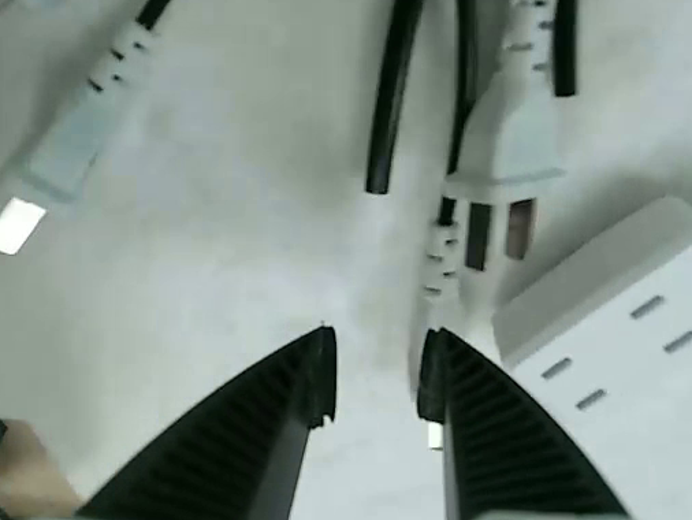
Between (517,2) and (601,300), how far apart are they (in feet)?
0.200

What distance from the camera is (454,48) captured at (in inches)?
4.74

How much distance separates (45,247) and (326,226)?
0.067m

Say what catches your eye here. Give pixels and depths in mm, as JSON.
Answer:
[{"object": "loose white plastic two-prong plug", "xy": [509, 129], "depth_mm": 118}, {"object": "bright prong", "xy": [15, 226], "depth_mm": 146}]

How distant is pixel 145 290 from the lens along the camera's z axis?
0.496ft

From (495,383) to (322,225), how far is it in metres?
0.054

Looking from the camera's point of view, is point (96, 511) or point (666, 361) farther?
point (666, 361)

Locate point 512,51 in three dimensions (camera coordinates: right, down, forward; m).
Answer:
(0.032, -0.040, 0.117)

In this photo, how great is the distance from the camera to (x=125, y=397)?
0.167 metres

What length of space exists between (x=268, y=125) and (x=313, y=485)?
104 millimetres

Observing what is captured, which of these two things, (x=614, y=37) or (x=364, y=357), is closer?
(x=614, y=37)

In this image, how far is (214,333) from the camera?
15.5 centimetres

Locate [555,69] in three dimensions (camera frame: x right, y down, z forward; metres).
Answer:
(0.041, -0.037, 0.119)

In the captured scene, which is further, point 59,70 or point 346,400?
point 346,400

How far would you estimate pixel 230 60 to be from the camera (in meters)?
0.125

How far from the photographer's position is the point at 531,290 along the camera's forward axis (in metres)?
0.141

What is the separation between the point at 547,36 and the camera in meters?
0.116

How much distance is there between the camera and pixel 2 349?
16.3 centimetres
